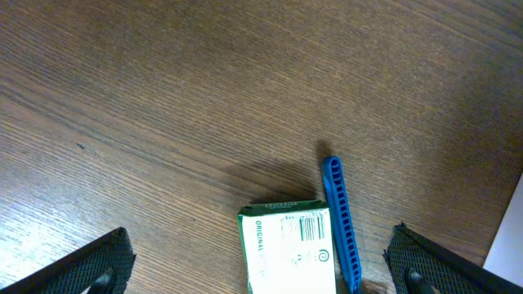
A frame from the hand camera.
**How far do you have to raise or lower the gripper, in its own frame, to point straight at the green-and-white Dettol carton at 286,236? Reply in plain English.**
The gripper's vertical error to the green-and-white Dettol carton at 286,236, expressed in its own frame, is 4.3cm down.

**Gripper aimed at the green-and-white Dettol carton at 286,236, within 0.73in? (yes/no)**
No.

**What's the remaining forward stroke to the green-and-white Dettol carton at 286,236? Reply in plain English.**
Along the gripper's pointing direction, the green-and-white Dettol carton at 286,236 lies ahead of the fingertips by 4.6cm.

